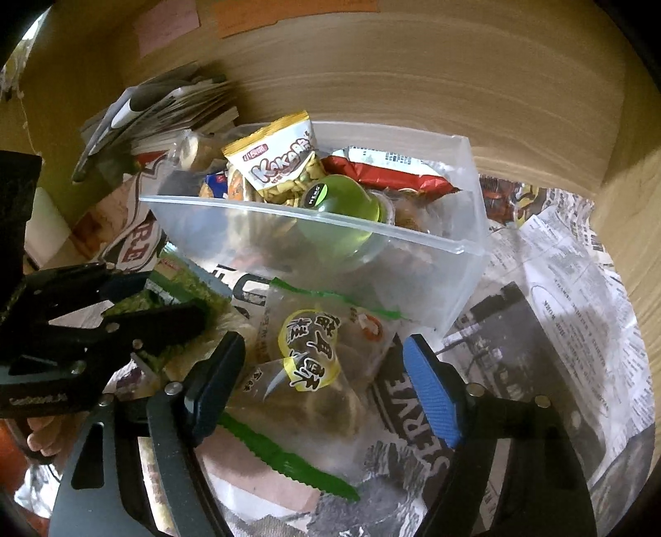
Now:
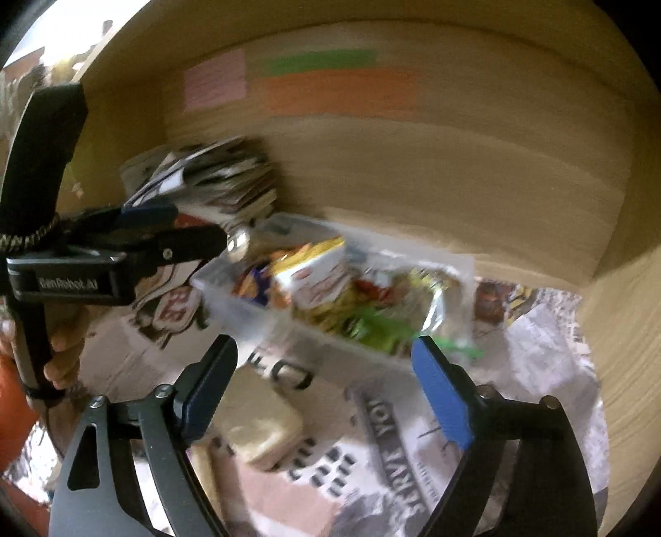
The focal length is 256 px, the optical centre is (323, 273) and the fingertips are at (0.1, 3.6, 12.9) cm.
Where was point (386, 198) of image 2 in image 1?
[358, 93]
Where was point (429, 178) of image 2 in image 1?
[403, 66]
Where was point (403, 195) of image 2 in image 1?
[376, 87]
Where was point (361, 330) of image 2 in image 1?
[328, 200]
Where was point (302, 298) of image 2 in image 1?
[256, 178]
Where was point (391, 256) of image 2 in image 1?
[369, 142]
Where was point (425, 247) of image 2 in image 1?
[409, 131]
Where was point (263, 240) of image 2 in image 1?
[217, 144]
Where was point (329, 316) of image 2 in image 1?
[291, 198]
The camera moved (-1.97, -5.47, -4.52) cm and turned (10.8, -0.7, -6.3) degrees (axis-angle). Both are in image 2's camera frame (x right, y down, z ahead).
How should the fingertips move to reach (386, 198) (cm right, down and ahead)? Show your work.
Match in image 1: (358, 93)
Lens distortion: too large to triangulate
Depth by eye ≈ 32.0 cm
Right of the camera ≈ 8.3 cm
Down from the camera ≈ -9.9 cm
From the fingertips = (right, down, depth) - fingertips = (8.3, -9.9, 32.0) - (0.1, 3.6, 12.9) = (8.2, -13.5, 19.1) cm
Between the fingers? no
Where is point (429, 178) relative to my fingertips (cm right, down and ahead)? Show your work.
Match in image 1: (403, 66)
Lens distortion: too large to triangulate
Depth by eye ≈ 27.8 cm
Right of the camera ≈ 13.0 cm
Down from the camera ≈ -11.7 cm
From the fingertips = (right, down, depth) - fingertips = (13.0, -11.7, 27.8) - (0.1, 3.6, 12.9) = (12.9, -15.3, 14.9) cm
Between the fingers? no
